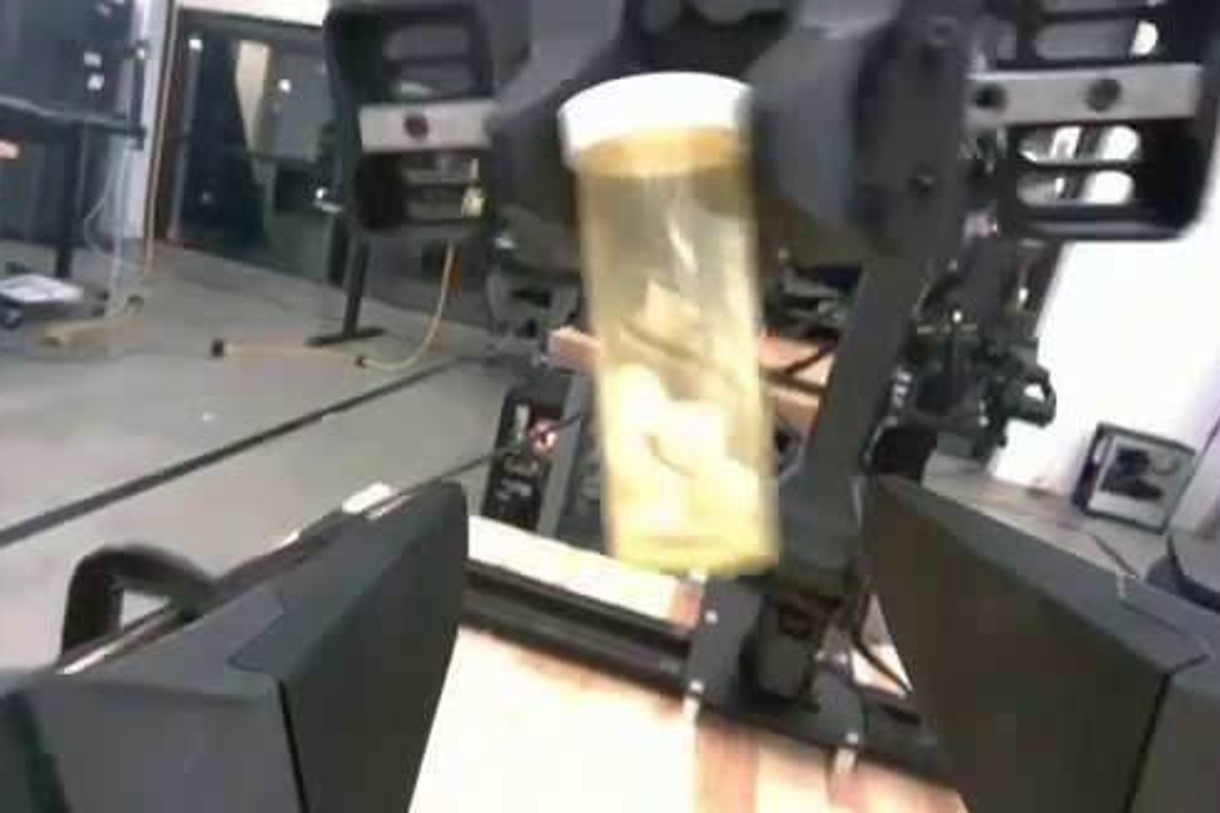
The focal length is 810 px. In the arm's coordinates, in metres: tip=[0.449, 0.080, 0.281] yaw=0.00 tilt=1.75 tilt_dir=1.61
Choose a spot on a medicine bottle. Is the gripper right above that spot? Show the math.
Medicine bottle: at (673, 320)
Going straight down, the gripper lands at: (662, 514)
Offset right in the picture ≈ -0.005 m
Offset up in the picture ≈ -0.002 m
Picture right, in the arm's axes = (cos(yaw), sin(yaw)) = (cos(0.00), sin(0.00)) = (1.000, 0.000)
Picture up, in the arm's axes = (-sin(yaw), cos(yaw)) = (0.000, 1.000)
Move = offset right * picture right + offset up * picture up = -0.005 * (1.000, 0.000) + (-0.002) * (0.000, 1.000) = (-0.005, -0.002) m
New position = tip + move = (0.449, 0.080) + (-0.005, -0.002) = (0.444, 0.078) m
Length of the move = sqrt((-0.005)^2 + (-0.002)^2) = 0.005 m
Lined up (within 0.02 m)? 0.005 < 0.02, so yes
